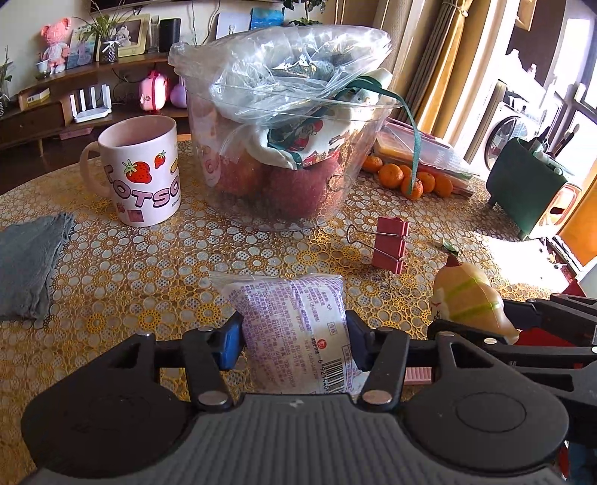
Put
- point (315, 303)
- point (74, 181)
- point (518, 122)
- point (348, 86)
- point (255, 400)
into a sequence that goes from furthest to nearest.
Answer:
1. point (518, 122)
2. point (74, 181)
3. point (348, 86)
4. point (315, 303)
5. point (255, 400)

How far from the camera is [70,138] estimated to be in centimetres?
120.5

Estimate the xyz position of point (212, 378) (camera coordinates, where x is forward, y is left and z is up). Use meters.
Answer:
(0.066, 0.023, -0.036)

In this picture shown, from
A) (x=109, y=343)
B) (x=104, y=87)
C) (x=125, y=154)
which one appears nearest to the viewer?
(x=109, y=343)

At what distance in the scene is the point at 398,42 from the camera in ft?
3.901

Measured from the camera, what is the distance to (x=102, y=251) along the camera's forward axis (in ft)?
0.750

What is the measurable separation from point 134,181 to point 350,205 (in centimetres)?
25.1

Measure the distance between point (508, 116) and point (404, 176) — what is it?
1.693 meters

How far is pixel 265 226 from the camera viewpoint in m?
0.292

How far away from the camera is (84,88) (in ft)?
3.548

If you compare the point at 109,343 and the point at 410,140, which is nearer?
the point at 109,343

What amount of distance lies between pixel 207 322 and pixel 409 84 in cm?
166.1

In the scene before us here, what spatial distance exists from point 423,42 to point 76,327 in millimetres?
1770

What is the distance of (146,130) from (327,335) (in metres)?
0.269

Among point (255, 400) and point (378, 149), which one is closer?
point (255, 400)

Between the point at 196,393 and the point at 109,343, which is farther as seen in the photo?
the point at 109,343

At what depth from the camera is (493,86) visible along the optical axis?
3.828 feet

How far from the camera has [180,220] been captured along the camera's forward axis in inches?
10.92

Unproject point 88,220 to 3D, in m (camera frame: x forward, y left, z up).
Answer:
(0.252, 0.237, 0.026)

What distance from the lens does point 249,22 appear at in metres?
1.290

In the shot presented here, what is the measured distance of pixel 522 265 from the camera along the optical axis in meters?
0.342

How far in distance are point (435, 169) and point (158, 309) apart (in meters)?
0.431

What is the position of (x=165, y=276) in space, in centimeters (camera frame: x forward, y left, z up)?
(22.6, 11.6, -3.0)
